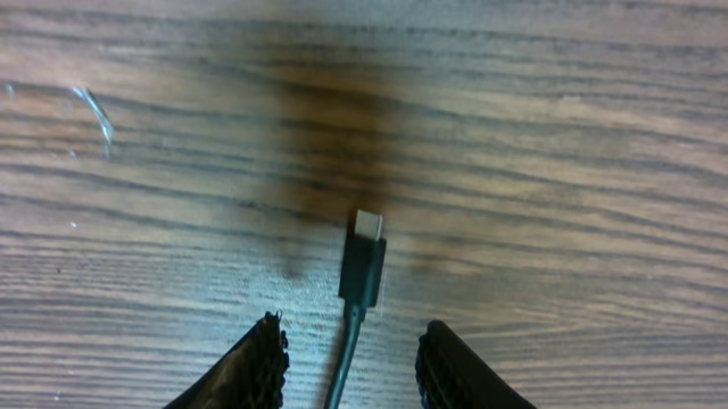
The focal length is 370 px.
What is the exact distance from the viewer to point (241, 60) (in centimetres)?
9.2

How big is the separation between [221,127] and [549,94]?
89mm

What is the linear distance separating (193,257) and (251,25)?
6.6cm

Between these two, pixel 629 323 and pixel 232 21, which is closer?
pixel 232 21

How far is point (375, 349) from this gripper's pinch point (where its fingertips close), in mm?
32

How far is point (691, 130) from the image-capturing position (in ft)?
0.35

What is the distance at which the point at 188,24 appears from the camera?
8.9 centimetres

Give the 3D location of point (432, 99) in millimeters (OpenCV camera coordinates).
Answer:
(19, -28, 98)

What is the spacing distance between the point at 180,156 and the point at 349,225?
5.0cm

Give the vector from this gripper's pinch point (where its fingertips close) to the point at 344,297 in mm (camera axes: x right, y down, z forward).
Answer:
(-5, -6, 17)

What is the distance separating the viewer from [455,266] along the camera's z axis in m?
0.12

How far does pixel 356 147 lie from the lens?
0.332 feet

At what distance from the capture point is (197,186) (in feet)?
0.33

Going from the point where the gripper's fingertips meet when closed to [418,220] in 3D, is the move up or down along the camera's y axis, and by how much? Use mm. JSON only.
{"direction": "up", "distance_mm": 29}

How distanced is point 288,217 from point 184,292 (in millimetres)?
40

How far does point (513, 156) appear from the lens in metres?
0.10

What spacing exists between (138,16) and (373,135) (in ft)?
0.21

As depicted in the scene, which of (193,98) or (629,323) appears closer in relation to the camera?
(193,98)

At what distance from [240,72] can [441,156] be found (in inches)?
2.27

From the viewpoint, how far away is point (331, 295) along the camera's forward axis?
0.378 feet

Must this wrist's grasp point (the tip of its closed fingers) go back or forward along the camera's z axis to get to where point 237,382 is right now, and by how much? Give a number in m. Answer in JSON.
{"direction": "back", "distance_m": 0.032}

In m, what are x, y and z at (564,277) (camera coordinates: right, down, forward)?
(0.066, 0.024, 0.119)

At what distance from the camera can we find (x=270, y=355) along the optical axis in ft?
0.26

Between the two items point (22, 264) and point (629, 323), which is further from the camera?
point (629, 323)

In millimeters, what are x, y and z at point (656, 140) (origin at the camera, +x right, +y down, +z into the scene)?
(86, -18, 106)
